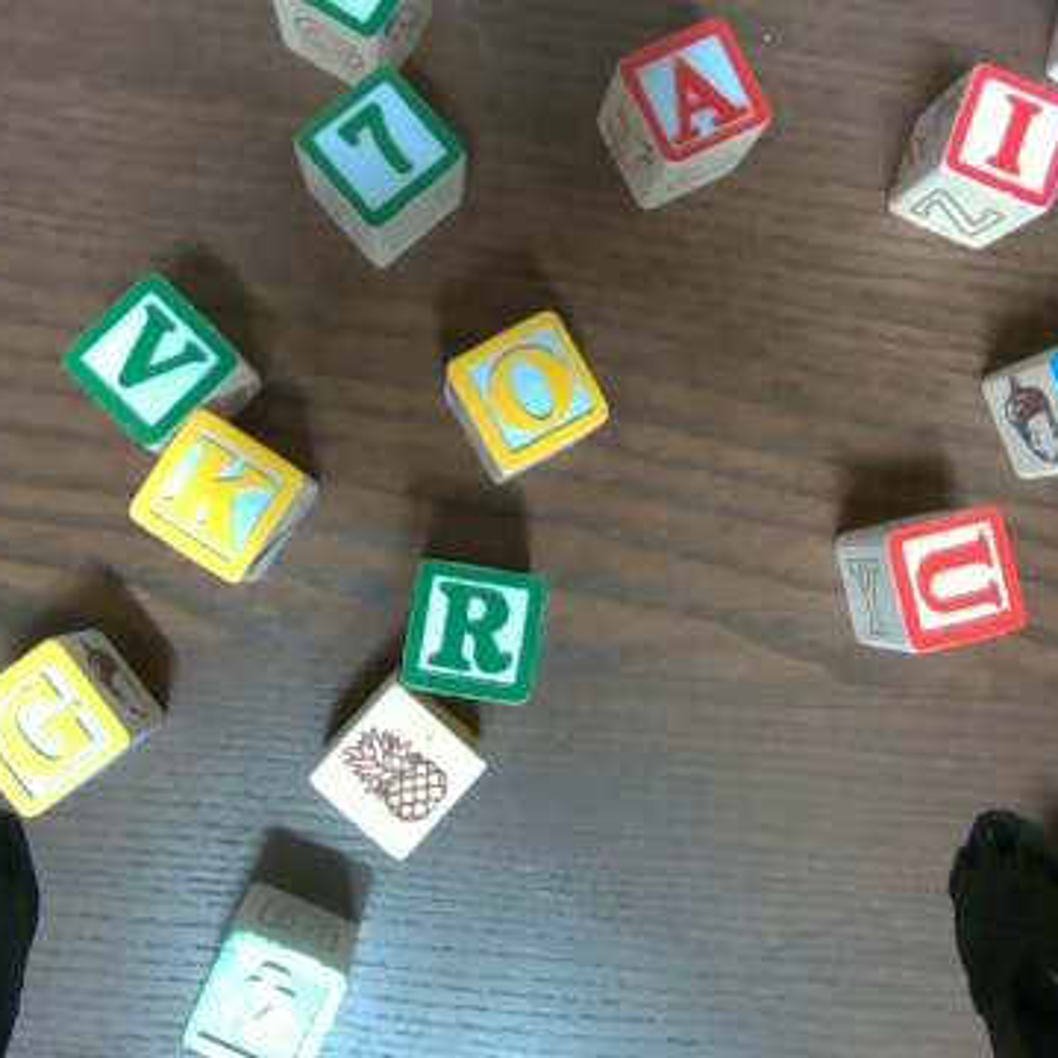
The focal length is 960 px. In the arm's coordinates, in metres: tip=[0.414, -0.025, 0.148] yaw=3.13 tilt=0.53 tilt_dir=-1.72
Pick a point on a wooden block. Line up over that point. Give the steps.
Wooden block: at (51, 721)
Spot straight below the gripper: (438, 713)
Offset right in the image ≈ -0.087 m
Offset up in the image ≈ -0.002 m
Image right, in the arm's axes = (cos(yaw), sin(yaw)) = (cos(3.13), sin(3.13)) = (-1.000, 0.012)
Image up, in the arm's axes = (-sin(yaw), cos(yaw)) = (-0.012, -1.000)
Move = offset right · image right + offset up · image up = -0.087 · (-1.000, 0.012) + (-0.002) · (-0.012, -1.000) = (0.087, 0.001) m
Goal = tip + move = (0.414, -0.025) + (0.087, 0.001) = (0.501, -0.024) m
Length of the move = √(0.087² + 0.001²) = 0.087 m
Lined up before the move (within 0.02 m)? 0.087 ≥ 0.02, so no
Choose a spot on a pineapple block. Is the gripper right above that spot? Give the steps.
Pineapple block: at (404, 762)
Spot straight below the gripper: (438, 713)
Offset right in the image ≈ -0.007 m
Offset up in the image ≈ -0.011 m
Image right, in the arm's axes = (cos(yaw), sin(yaw)) = (cos(3.13), sin(3.13)) = (-1.000, 0.012)
Image up, in the arm's axes = (-sin(yaw), cos(yaw)) = (-0.012, -1.000)
Move = offset right · image right + offset up · image up = -0.007 · (-1.000, 0.012) + (-0.011) · (-0.012, -1.000) = (0.007, 0.011) m
Goal = tip + move = (0.414, -0.025) + (0.007, 0.011) = (0.421, -0.014) m
Length of the move = √(0.007² + 0.011²) = 0.013 m
Lined up (within 0.02 m)? 0.013 < 0.02, so yes
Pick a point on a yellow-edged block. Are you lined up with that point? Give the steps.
Yellow-edged block: at (221, 501)
Spot straight below the gripper: (438, 713)
Offset right in the image ≈ -0.050 m
Offset up in the image ≈ 0.048 m
Image right, in the arm's axes = (cos(yaw), sin(yaw)) = (cos(3.13), sin(3.13)) = (-1.000, 0.012)
Image up, in the arm's axes = (-sin(yaw), cos(yaw)) = (-0.012, -1.000)
Move = offset right · image right + offset up · image up = -0.050 · (-1.000, 0.012) + 0.048 · (-0.012, -1.000) = (0.049, -0.049) m
Goal = tip + move = (0.414, -0.025) + (0.049, -0.049) = (0.463, -0.074) m
Length of the move = √(0.049² + (-0.049)²) = 0.069 m
Lined up (within 0.02 m)? 0.069 ≥ 0.02, so no
